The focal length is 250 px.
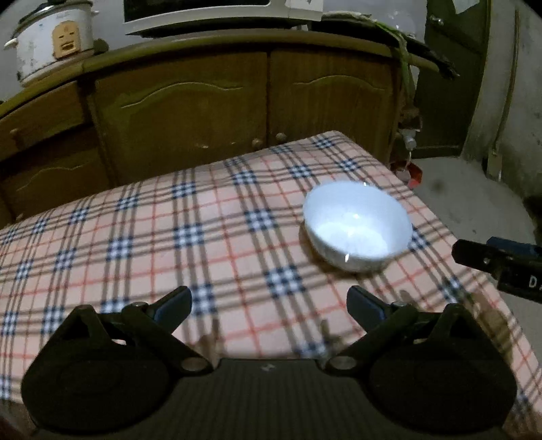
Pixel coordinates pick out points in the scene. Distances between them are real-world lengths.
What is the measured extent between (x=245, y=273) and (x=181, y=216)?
5.36 inches

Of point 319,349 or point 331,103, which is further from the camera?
point 331,103

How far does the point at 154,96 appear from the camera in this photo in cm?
42.3

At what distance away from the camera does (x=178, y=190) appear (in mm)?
387

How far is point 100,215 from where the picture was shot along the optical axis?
0.34 m

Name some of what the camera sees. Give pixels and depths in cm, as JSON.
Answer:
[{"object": "white bowl", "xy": [356, 226], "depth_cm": 32.0}, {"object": "plaid tablecloth", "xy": [169, 237], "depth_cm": 31.9}]

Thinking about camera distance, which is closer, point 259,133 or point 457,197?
point 259,133

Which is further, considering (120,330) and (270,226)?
(270,226)

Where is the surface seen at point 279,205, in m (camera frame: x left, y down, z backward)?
(-0.015, -0.037, -0.371)

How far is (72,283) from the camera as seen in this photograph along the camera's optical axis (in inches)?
9.99

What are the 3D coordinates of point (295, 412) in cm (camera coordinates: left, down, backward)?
(-0.5, 3.8, -4.3)

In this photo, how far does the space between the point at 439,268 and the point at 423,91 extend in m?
1.38

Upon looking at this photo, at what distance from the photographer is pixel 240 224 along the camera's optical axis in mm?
338

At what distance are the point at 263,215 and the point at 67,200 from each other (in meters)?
0.54

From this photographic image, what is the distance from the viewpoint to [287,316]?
0.815 ft

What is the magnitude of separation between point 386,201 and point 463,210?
125.7cm

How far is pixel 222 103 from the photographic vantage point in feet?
1.56

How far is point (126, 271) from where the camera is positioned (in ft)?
0.90
